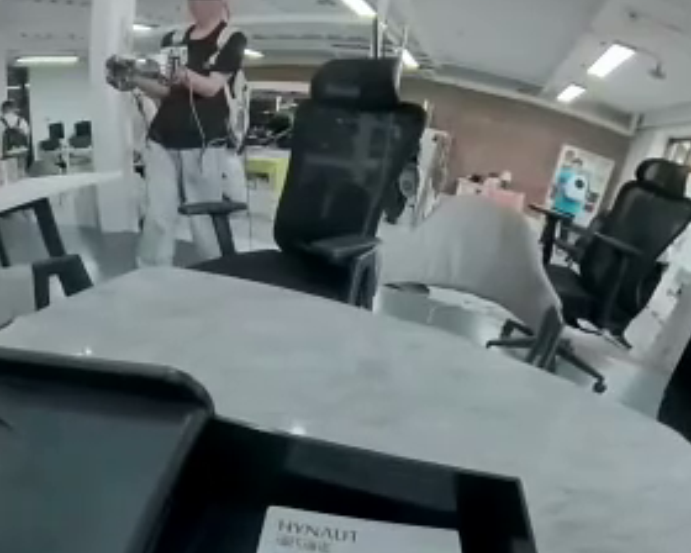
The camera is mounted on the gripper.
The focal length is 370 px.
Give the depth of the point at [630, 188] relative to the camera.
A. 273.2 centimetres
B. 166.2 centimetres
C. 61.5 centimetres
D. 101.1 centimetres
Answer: B.
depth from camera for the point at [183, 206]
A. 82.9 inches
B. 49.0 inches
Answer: B.
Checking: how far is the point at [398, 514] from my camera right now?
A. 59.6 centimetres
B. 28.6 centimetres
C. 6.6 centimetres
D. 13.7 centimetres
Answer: D.
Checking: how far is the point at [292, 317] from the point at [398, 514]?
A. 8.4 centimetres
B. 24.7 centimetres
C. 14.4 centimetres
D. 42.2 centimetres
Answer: B.
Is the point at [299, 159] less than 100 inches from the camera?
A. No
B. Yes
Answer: B.
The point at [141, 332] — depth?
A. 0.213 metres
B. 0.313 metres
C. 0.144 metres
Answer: B.
